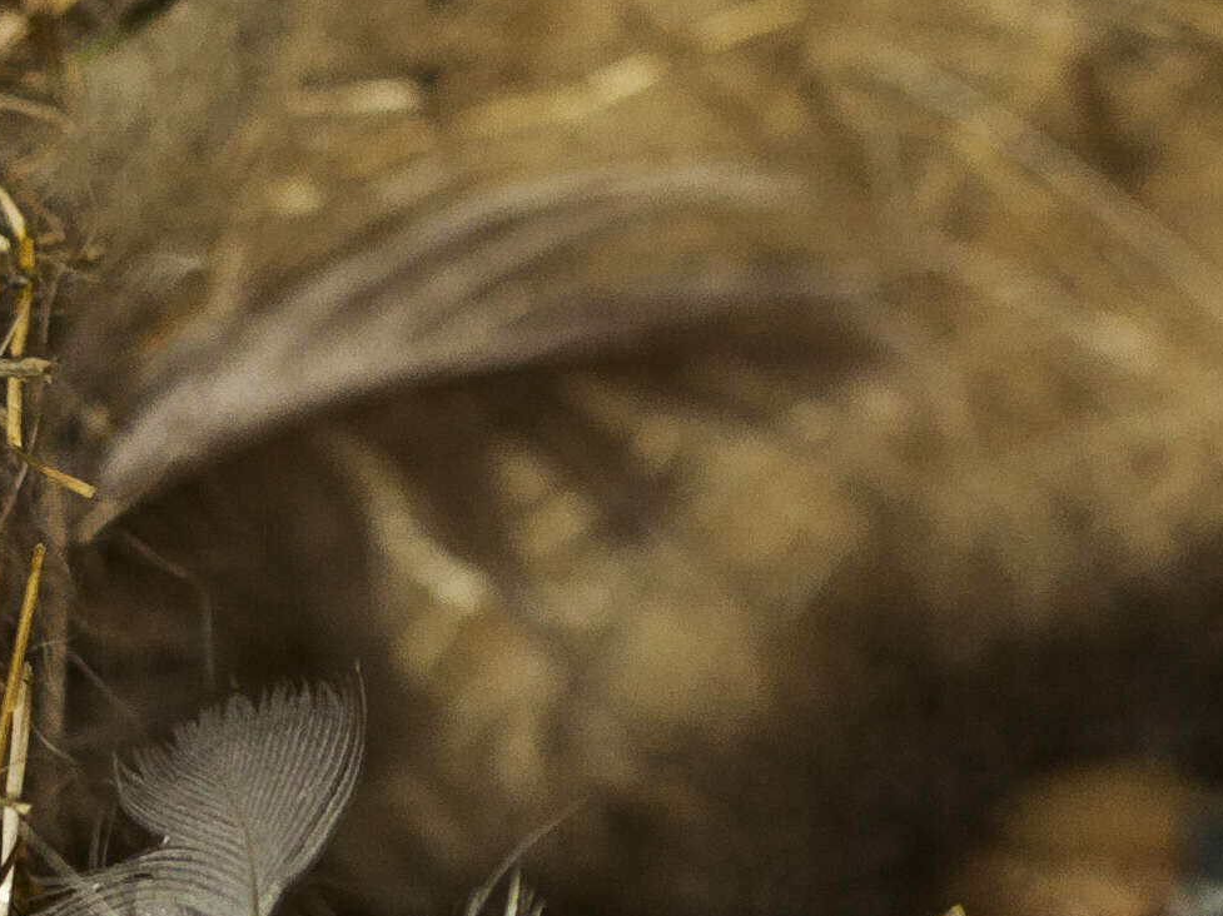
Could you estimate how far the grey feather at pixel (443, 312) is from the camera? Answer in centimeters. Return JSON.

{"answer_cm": 11.2}

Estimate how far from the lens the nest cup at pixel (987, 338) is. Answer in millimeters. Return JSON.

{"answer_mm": 120}

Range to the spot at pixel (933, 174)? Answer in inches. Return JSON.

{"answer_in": 4.7}

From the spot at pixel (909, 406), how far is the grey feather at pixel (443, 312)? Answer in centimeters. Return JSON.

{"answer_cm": 1.8}

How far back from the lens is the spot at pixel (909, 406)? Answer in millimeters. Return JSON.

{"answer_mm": 120}

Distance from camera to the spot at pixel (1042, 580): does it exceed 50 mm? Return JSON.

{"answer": true}

